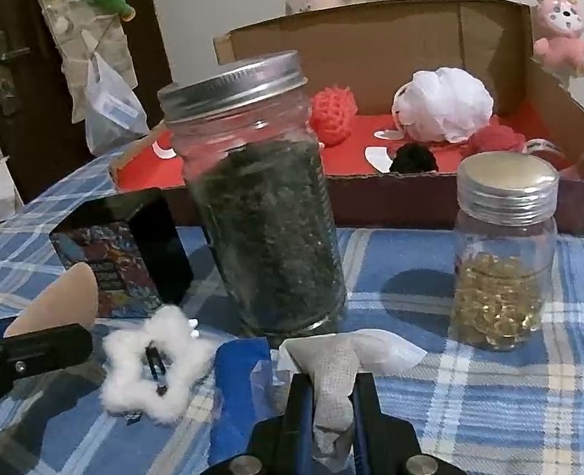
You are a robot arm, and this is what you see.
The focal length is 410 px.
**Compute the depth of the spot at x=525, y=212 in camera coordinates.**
125 millimeters.

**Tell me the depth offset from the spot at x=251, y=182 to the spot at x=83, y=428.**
22 millimeters.

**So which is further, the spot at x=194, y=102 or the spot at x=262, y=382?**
The spot at x=262, y=382.

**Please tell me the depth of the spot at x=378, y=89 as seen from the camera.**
453 millimeters.

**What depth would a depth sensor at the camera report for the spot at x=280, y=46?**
462 millimeters.

